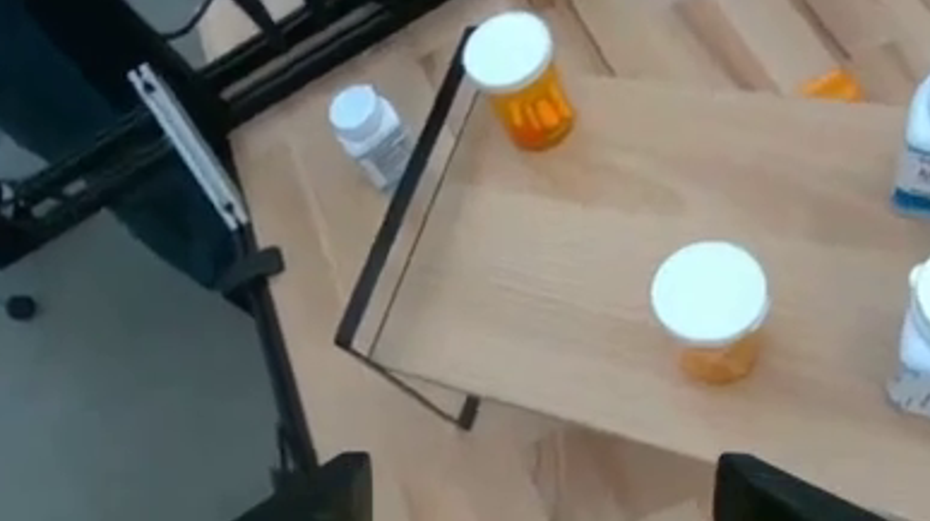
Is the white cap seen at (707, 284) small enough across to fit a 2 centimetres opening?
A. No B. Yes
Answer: A
